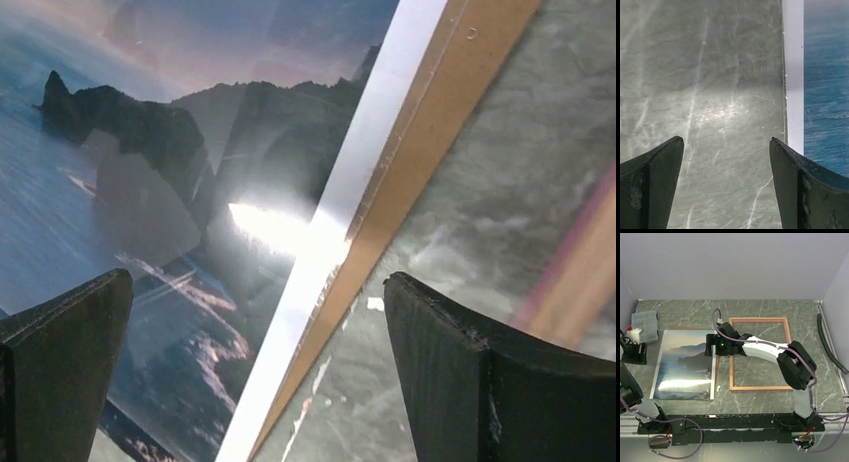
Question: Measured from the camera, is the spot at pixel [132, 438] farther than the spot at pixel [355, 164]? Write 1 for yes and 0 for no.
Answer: 1

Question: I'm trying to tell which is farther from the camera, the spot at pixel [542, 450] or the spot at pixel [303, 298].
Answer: the spot at pixel [303, 298]

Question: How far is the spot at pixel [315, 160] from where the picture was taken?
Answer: 19 cm

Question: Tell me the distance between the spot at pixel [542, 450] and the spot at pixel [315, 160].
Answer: 14 cm

